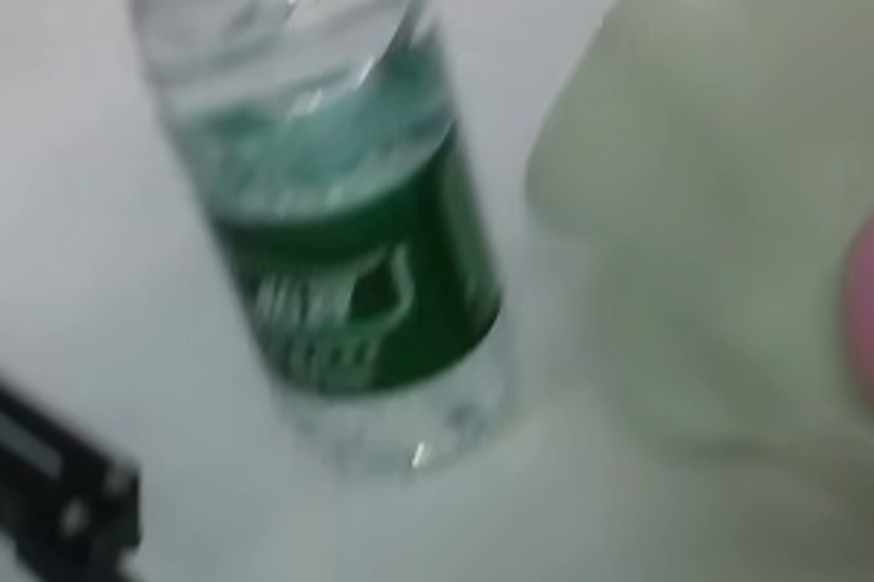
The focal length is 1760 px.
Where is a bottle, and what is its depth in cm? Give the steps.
Pixel: (293, 65)
Edge pixels: (190, 177), (454, 111)
Apparent size = √((454 − 190)² + (177 − 111)²) = 272 px
True size ≈ 5.5 cm
Distance from the camera = focal length × true size / apparent size = 1760 × 5.5 / 272 = 35.6 cm
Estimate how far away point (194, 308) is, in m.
0.468
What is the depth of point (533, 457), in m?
0.408
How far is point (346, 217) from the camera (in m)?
0.353
